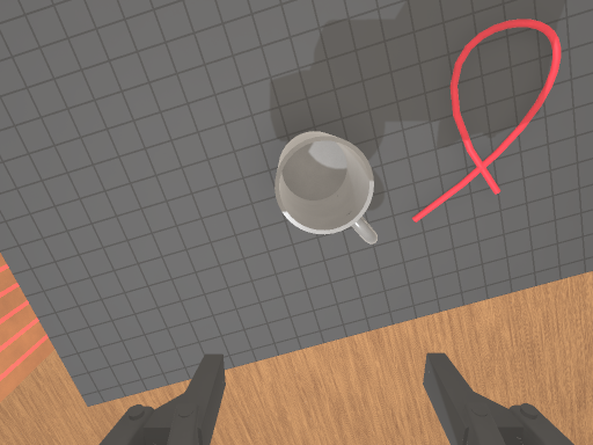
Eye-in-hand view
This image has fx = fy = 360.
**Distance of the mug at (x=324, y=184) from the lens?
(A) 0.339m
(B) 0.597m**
(A)

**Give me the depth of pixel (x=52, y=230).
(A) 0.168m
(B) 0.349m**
(B)

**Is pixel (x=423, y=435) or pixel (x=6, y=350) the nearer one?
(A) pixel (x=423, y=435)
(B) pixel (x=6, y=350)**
(B)

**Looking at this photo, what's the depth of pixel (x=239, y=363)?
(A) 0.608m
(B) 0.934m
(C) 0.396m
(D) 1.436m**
(C)

